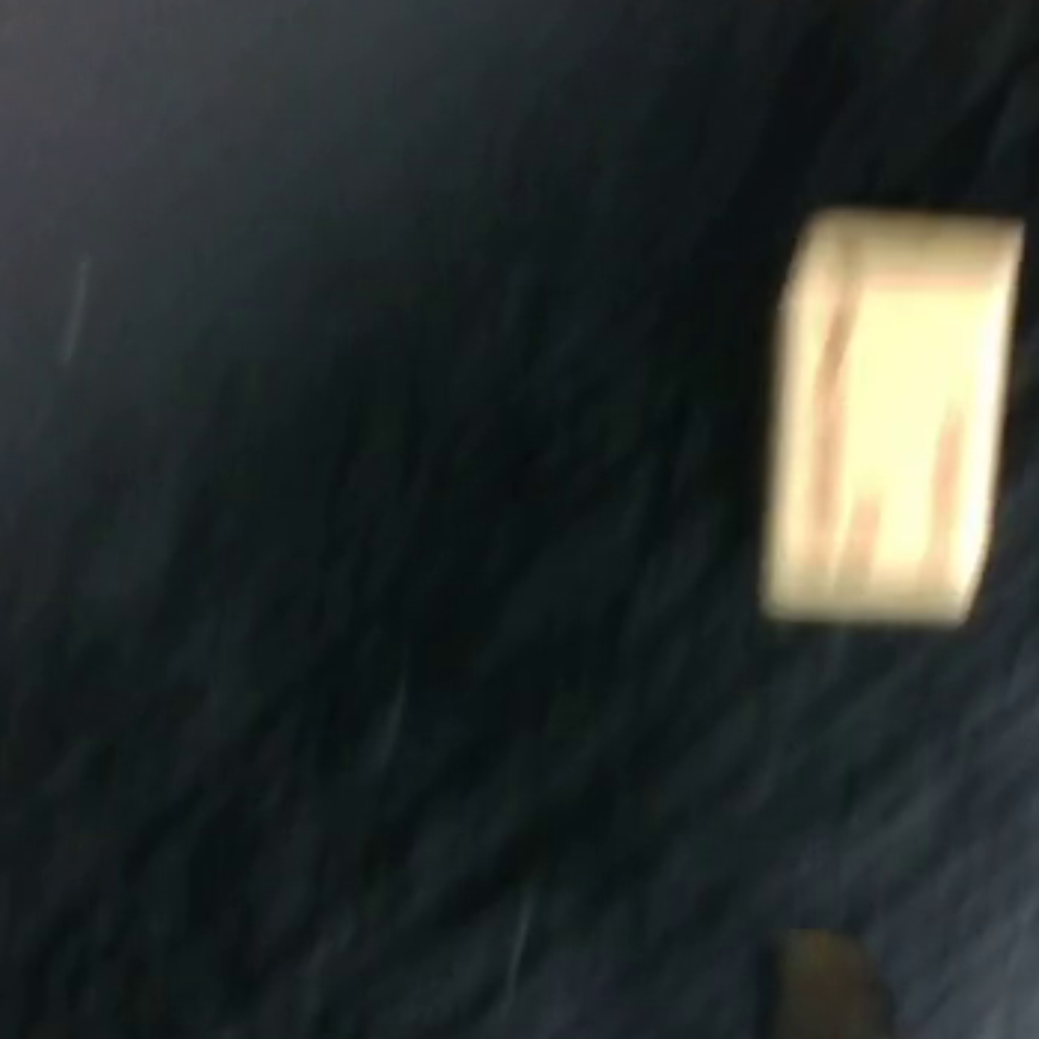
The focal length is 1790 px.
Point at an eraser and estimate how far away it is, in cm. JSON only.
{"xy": [894, 418], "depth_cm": 18.9}
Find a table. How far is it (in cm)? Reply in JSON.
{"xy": [180, 626], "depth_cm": 20.3}
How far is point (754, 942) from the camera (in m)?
0.205
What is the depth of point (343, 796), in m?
0.205
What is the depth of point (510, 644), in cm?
20.1
